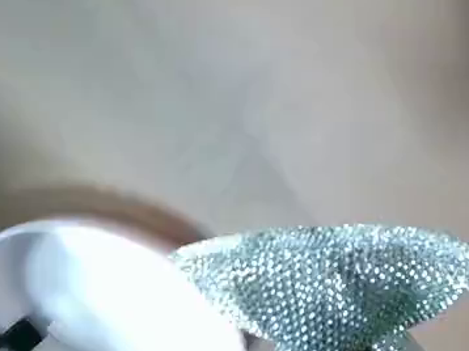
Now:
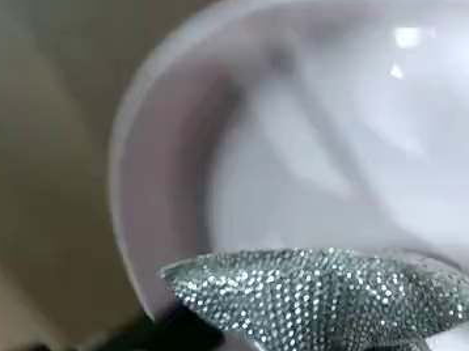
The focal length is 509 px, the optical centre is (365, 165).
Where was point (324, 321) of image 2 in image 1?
moved
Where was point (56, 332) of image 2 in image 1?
out of view
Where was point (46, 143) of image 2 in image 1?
out of view
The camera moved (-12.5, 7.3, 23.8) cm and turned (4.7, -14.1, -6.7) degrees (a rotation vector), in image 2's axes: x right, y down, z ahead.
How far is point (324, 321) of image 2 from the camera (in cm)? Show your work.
In image 1: it moved, so can't triangulate
Depth ≈ 11.7 cm
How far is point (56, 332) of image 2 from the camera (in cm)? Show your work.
In image 1: out of view, so can't triangulate
Depth ≈ 26.7 cm
